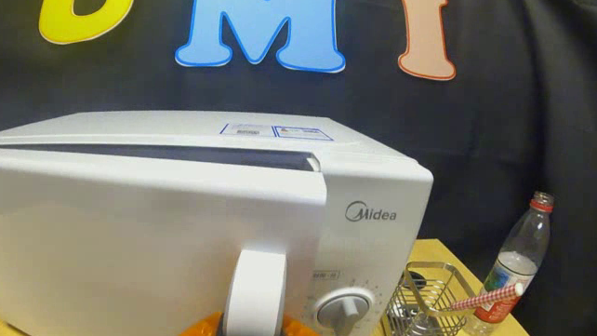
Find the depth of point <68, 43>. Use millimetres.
The depth is 473 millimetres.

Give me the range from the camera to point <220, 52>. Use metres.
0.548 metres, roughly.

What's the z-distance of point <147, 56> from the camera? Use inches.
Its depth is about 20.6 inches.

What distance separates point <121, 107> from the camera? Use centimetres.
The camera is 53.5 centimetres from point <121, 107>.

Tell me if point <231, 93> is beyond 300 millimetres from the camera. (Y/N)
Y

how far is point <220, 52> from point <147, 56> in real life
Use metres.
Roughly 0.150 metres.

